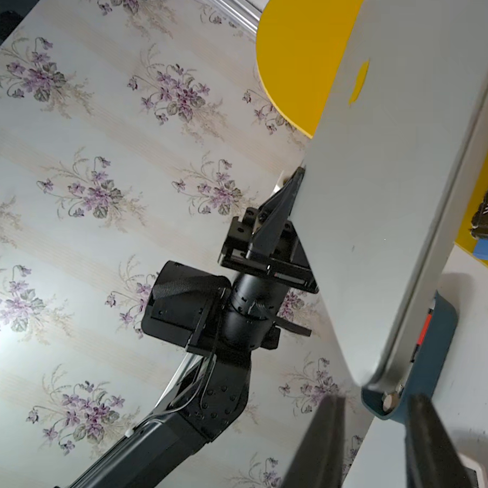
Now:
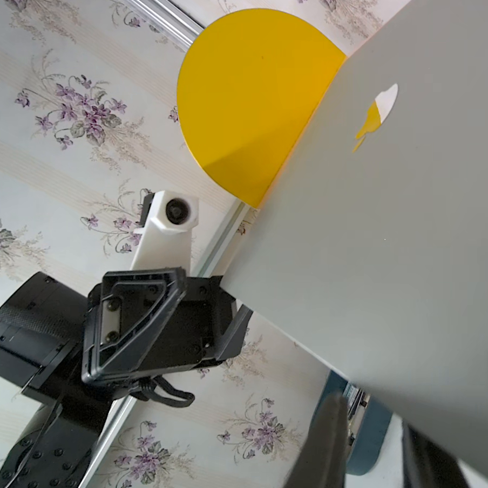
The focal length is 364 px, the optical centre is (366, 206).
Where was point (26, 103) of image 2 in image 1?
[135, 87]
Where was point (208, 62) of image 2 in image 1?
[280, 18]
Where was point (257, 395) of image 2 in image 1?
[314, 353]
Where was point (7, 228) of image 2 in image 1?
[118, 188]
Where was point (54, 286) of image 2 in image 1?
moved
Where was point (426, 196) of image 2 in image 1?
out of view
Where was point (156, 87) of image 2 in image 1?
[232, 73]
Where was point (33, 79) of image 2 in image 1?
[141, 67]
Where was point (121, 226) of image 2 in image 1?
[203, 191]
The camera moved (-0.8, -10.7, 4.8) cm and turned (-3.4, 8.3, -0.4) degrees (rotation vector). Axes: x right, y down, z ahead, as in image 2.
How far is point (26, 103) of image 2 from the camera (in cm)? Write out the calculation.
Match in image 1: (135, 87)
Lens distortion: small, but non-square pixels can throw off triangulation
Estimated depth ≈ 57.4 cm
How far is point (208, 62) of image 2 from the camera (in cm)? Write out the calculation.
Match in image 1: (280, 18)
Lens distortion: small, but non-square pixels can throw off triangulation
Estimated depth ≈ 36.8 cm
